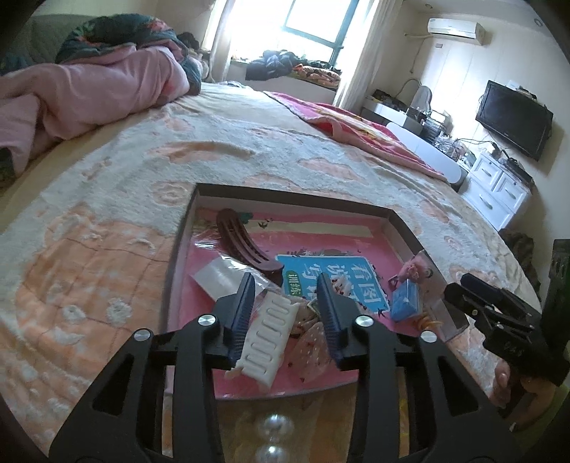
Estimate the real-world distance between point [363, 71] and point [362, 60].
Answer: 0.16 meters
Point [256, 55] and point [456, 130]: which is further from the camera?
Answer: point [256, 55]
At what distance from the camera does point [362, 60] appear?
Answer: 2.00 meters
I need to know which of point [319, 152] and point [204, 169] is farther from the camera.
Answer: point [319, 152]
